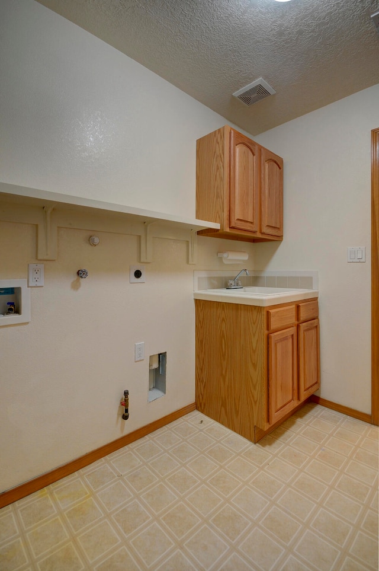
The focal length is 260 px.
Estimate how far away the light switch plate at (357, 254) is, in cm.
193.5
